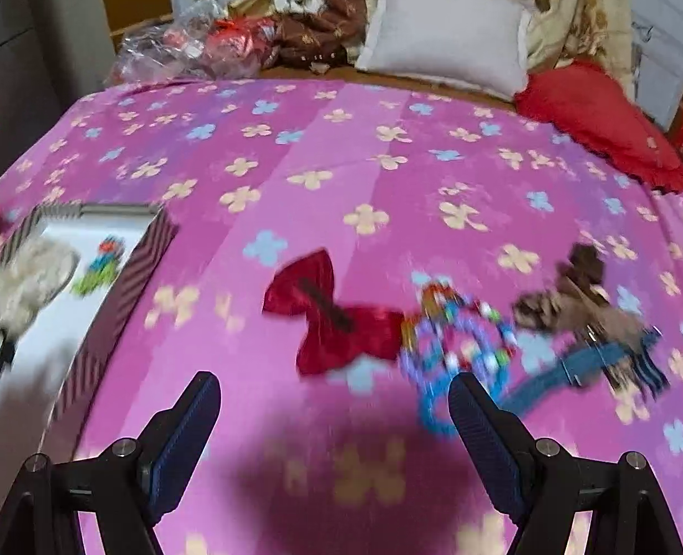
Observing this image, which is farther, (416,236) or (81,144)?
(81,144)

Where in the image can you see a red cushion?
(604, 121)

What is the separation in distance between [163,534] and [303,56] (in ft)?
2.870

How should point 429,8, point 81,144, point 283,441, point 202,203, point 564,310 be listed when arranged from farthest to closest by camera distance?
point 429,8 → point 81,144 → point 202,203 → point 564,310 → point 283,441

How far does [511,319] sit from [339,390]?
0.489ft

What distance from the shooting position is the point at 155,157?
402mm

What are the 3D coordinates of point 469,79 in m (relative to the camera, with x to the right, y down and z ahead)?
(0.295, -0.453, 0.649)

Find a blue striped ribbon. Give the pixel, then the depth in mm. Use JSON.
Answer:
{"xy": [592, 359], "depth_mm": 209}

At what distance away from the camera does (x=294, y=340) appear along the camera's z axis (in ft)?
0.777

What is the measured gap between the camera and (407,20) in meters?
0.645

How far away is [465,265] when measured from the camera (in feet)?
0.932

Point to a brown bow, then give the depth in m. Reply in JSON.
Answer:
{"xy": [581, 298], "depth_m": 0.216}

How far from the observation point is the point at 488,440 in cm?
8.1

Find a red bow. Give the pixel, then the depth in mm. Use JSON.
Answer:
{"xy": [332, 315], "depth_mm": 232}

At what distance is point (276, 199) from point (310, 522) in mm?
284

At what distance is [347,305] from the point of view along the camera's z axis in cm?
24.4

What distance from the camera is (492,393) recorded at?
0.205 meters

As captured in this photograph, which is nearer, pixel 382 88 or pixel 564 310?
pixel 564 310

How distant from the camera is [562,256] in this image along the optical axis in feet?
0.966

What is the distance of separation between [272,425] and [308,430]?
0.076 feet

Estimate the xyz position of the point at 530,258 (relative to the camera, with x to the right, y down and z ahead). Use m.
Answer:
(0.180, -0.019, 0.291)

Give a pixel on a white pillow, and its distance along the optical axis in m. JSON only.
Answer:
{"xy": [443, 32], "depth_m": 0.626}
